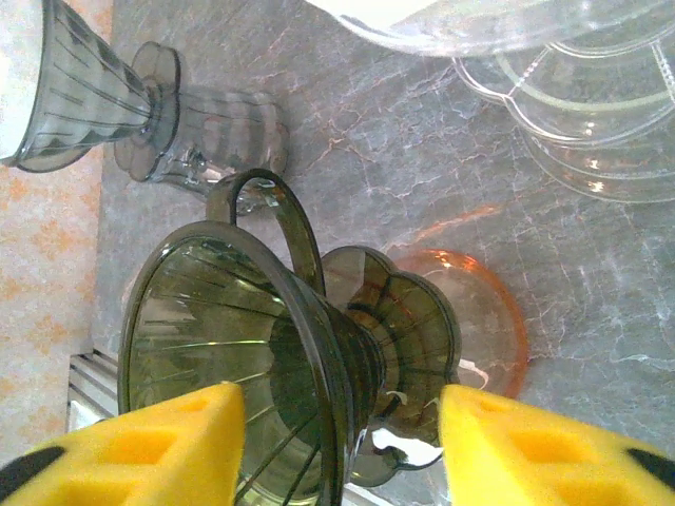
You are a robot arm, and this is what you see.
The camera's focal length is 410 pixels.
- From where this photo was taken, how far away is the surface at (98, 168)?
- 65.8 centimeters
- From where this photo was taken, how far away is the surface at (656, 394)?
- 18.0 centimeters
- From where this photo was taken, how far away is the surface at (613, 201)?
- 19.2 centimeters
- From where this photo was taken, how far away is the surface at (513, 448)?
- 6.4 centimeters
